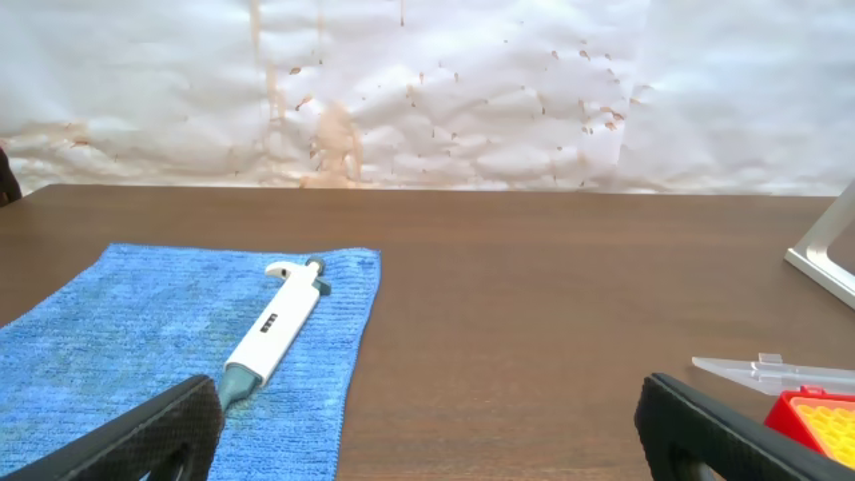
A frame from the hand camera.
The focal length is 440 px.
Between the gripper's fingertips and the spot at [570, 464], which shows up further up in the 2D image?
the gripper's fingertips

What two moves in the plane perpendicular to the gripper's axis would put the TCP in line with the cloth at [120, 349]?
left 246 mm and down 152 mm

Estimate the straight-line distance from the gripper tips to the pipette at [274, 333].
255 mm

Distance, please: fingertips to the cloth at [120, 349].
340 mm

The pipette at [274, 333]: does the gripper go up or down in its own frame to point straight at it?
down

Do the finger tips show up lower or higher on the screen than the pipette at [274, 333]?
lower

